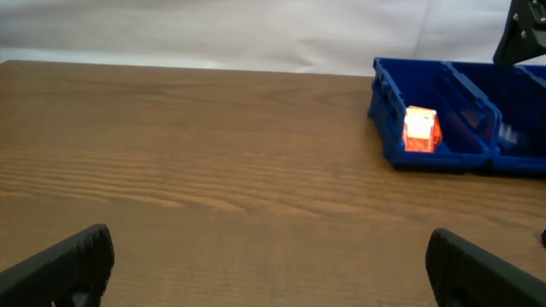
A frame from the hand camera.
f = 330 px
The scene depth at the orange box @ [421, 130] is 37.2 cm.
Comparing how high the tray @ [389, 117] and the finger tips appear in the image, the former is higher.
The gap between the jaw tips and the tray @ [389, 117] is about 33.1 cm.
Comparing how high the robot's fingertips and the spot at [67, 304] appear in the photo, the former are higher.
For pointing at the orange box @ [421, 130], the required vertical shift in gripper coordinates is down.
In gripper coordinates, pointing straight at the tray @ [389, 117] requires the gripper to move down.
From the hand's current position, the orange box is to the right.
